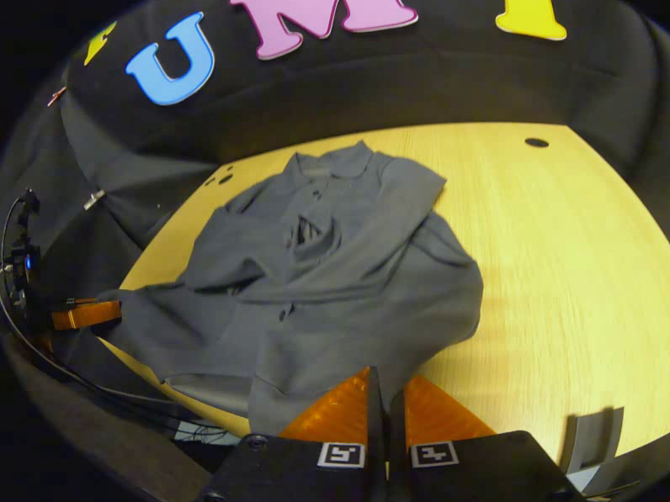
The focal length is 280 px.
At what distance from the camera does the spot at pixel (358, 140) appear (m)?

0.641 m

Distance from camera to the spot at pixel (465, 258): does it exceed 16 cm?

yep

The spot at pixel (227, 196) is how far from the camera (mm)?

679 mm

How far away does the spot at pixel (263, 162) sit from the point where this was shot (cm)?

75.3 cm

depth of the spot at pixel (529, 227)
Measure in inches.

10.6 in

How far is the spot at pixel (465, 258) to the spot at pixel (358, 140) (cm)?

51.3 cm

